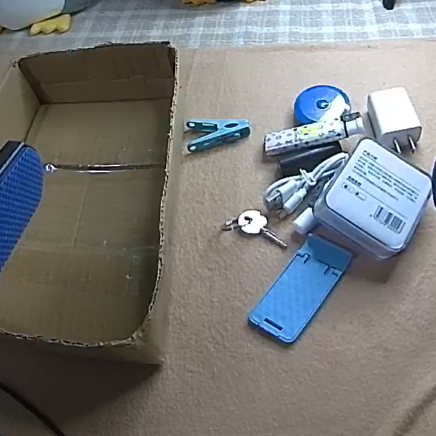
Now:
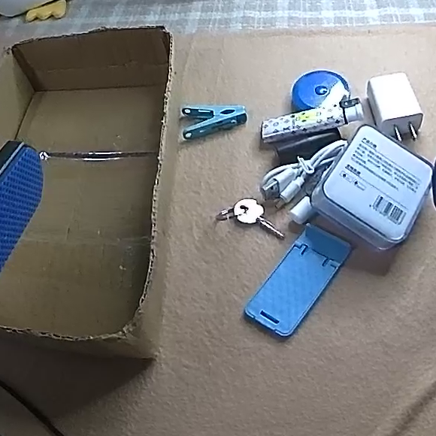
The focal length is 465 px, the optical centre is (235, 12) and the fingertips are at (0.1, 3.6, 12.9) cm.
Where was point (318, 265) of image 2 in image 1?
[320, 273]
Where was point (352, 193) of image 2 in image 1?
[353, 204]
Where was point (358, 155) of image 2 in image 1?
[359, 167]
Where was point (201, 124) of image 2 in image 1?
[205, 137]
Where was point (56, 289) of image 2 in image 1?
[62, 296]
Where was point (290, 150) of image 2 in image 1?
[292, 163]
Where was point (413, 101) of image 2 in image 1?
[412, 115]
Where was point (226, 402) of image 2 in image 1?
[230, 406]
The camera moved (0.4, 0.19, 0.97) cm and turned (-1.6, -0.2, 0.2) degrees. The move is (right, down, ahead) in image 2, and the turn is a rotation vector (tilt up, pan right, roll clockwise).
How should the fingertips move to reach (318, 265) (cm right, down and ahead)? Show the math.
Match in image 1: (320, 273)
Lens distortion: too large to triangulate
Estimated depth ≈ 27.1 cm
Right of the camera ≈ 5.5 cm
Down from the camera ≈ 16.7 cm
Offset = (right, down, depth) - fingertips = (5.5, 16.7, 27.1) - (0.1, 3.6, 12.9) = (5.4, 13.1, 14.2) cm
Between the fingers? no
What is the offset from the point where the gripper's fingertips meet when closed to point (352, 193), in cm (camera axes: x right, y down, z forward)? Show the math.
Match in image 1: (353, 204)
Lens distortion: too large to triangulate
Estimated depth ≈ 27.6 cm
Right of the camera ≈ 7.5 cm
Down from the camera ≈ 11.6 cm
Offset = (right, down, depth) - fingertips = (7.5, 11.6, 27.6) - (0.1, 3.6, 12.9) = (7.4, 8.0, 14.7) cm
Between the fingers? no
